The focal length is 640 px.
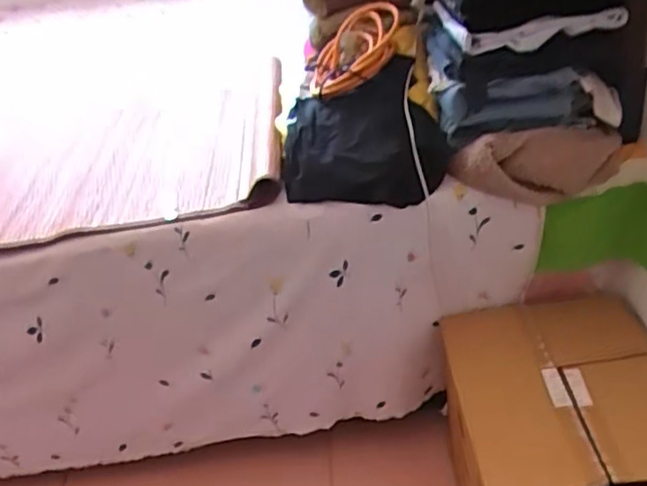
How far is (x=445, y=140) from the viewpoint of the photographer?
41.54 inches

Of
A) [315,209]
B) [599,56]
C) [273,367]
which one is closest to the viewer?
[599,56]

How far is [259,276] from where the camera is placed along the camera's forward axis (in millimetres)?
1110

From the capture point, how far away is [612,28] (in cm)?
91.1

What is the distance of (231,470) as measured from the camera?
1309 millimetres

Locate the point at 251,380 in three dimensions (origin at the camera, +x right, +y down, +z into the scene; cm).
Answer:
(-14.1, 26.8, 124.0)

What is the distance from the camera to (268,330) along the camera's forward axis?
1.171 metres

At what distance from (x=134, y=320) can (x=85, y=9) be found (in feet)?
5.770

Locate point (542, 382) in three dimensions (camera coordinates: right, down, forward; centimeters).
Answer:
(36.4, 23.1, 102.9)

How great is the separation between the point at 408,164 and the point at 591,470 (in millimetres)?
530

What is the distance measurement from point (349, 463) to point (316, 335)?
30.5cm

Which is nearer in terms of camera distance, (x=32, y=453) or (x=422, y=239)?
(x=422, y=239)

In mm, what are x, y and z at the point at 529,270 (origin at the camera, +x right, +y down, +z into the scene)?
(366, 49, 1114)

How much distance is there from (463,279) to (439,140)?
26.4 cm

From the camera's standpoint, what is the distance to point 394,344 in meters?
1.199

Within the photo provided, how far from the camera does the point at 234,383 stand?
1246 mm

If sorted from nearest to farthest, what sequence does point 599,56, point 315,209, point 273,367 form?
point 599,56, point 315,209, point 273,367

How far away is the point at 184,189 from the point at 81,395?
45.5cm

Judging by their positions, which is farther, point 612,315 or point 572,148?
point 612,315

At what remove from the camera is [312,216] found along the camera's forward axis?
1.064 m

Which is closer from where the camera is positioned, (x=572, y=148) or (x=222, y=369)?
(x=572, y=148)

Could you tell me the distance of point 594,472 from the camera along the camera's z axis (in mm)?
866

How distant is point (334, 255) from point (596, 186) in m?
0.436
